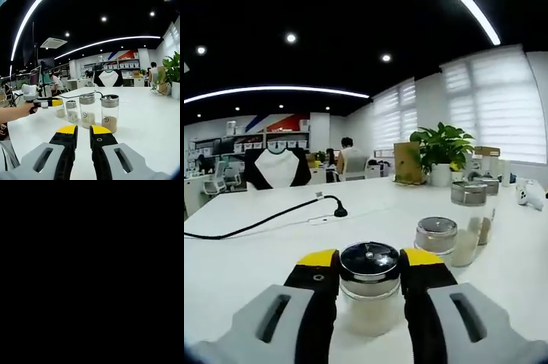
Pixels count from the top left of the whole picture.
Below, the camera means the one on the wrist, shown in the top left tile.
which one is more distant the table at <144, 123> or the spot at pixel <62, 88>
spot at pixel <62, 88>

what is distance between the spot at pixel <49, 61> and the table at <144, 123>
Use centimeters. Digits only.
233.0

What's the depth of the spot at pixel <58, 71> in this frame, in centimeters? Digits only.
556.6

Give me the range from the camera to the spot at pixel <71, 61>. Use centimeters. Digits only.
557.2

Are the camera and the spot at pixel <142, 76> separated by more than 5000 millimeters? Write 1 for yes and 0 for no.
0

